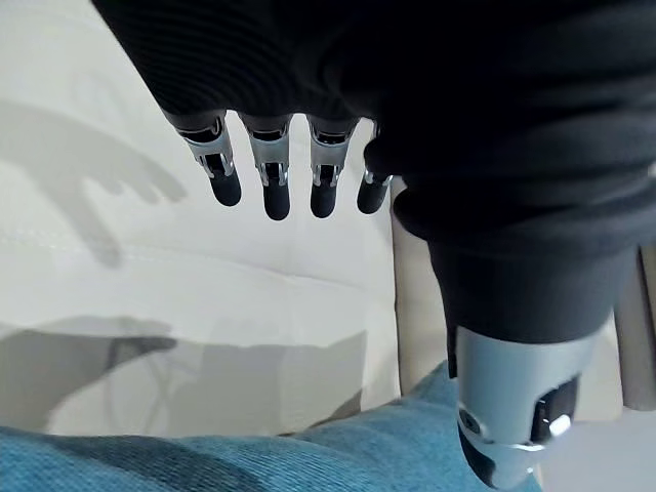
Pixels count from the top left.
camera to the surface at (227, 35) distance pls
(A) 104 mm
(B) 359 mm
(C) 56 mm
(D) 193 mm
(C) 56 mm
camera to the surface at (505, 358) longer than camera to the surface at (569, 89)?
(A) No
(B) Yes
(B) Yes
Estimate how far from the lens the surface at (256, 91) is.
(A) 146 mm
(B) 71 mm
(B) 71 mm
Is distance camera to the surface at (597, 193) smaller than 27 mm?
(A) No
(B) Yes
(A) No
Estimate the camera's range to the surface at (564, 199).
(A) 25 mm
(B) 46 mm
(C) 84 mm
(B) 46 mm
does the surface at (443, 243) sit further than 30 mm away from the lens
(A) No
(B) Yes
(B) Yes
